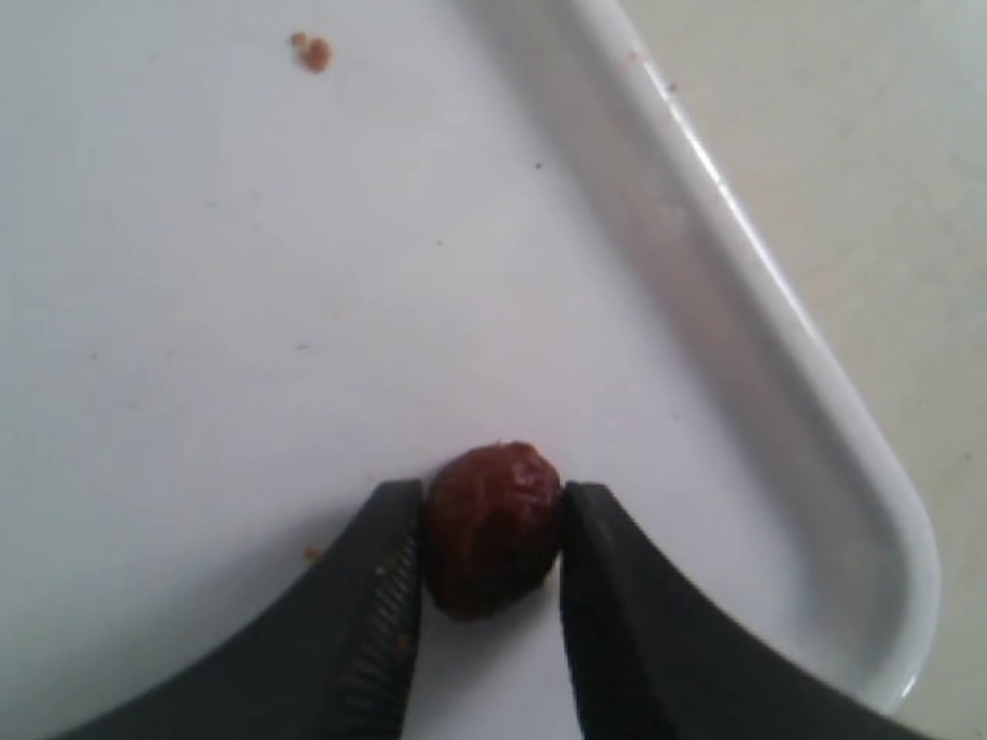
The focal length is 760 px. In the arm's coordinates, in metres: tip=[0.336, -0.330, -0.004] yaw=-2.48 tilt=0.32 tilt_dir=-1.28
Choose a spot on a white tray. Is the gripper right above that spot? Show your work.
White tray: pixel (289, 285)
Where the gripper would land: (501, 537)
Error right in the image ≈ -0.033 m
Error up in the image ≈ 0.039 m
Image right, in the arm's axes = (cos(yaw), sin(yaw)) = (cos(-2.48), sin(-2.48)) = (-0.789, -0.614)
Image up, in the arm's axes = (-sin(yaw), cos(yaw)) = (0.614, -0.789)
Move = error right · image right + error up · image up = -0.033 · (-0.789, -0.614) + 0.039 · (0.614, -0.789) = (0.050, -0.011) m
New position = tip + move = (0.336, -0.330) + (0.050, -0.011) = (0.386, -0.341) m
Distance to move = √(0.050² + (-0.011)²) = 0.051 m
Lined up (within 0.02 m)? 0.051 ≥ 0.02, so no
